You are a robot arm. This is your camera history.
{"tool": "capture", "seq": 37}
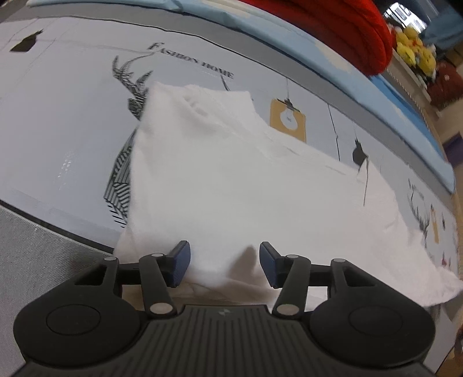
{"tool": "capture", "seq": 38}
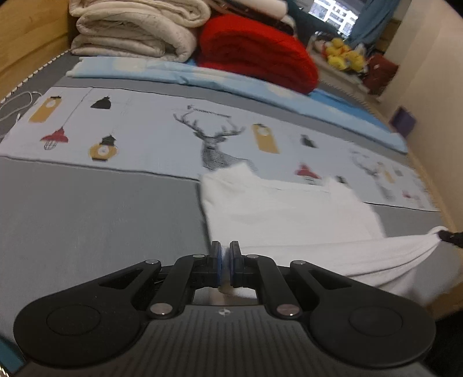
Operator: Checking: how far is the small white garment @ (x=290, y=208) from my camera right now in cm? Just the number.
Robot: 43.4
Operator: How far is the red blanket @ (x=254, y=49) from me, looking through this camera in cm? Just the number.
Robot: 72.8
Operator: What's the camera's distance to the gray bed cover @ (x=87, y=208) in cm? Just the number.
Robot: 30.4
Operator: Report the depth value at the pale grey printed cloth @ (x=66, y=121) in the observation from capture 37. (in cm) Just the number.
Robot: 16.6
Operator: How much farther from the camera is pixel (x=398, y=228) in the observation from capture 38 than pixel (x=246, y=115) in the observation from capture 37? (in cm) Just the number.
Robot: 28.8
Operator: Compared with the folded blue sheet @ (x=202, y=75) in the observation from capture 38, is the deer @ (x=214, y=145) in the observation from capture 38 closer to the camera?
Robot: yes
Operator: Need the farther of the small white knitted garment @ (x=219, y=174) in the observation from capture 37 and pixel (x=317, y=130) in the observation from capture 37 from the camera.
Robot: pixel (x=317, y=130) in the observation from capture 37
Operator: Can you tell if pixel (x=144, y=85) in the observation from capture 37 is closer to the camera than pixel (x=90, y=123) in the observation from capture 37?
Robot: no
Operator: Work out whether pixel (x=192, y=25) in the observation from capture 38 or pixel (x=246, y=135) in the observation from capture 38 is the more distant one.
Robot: pixel (x=192, y=25) in the observation from capture 38
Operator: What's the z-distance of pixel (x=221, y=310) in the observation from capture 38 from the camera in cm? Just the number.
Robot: 6.1
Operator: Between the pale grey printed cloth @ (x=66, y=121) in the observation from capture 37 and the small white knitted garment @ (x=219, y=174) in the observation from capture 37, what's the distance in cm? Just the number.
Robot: 17.1
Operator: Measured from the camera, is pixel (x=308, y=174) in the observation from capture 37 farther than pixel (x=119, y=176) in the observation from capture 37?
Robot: yes
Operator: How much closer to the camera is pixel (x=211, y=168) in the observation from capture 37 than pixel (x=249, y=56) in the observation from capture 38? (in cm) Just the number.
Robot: 55.7
